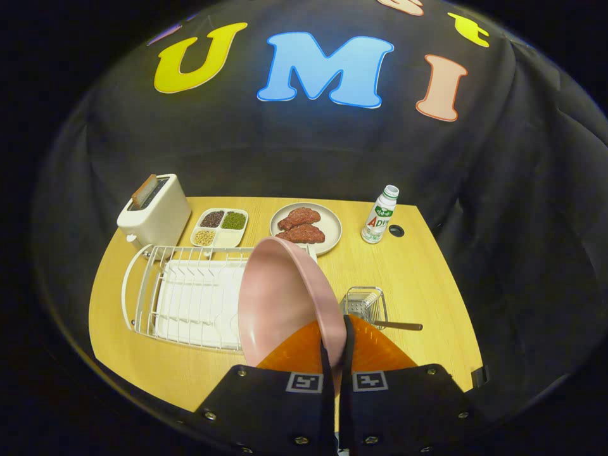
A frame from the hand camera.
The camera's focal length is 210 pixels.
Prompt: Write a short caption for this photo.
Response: A gripper holds a pink bowl above a wooden table set with a toaster, a dish rack and plates of food.

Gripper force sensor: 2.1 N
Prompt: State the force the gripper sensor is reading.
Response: 2.1 N

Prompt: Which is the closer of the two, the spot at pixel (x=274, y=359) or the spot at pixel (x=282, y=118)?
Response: The spot at pixel (x=274, y=359) is the nearer one.

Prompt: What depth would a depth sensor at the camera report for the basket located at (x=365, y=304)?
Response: Somewhere near 402 mm.

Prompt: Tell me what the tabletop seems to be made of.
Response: The tabletop seems to be made of light-colored wood.

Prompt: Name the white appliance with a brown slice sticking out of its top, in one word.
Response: Toaster

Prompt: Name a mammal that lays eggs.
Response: The platypus

